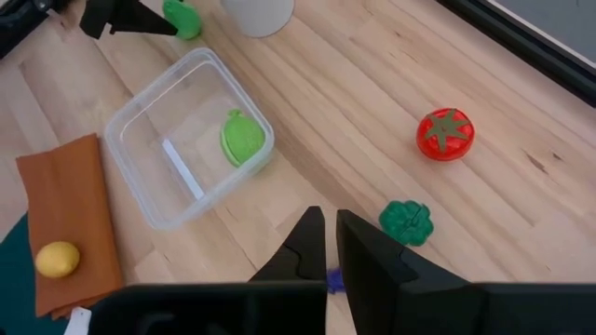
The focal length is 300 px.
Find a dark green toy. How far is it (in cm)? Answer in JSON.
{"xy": [406, 223], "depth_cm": 28.1}
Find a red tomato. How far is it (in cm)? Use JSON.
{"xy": [445, 133], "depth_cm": 29.8}
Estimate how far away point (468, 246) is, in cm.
30.8
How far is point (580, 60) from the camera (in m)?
0.310
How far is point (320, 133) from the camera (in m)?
0.375
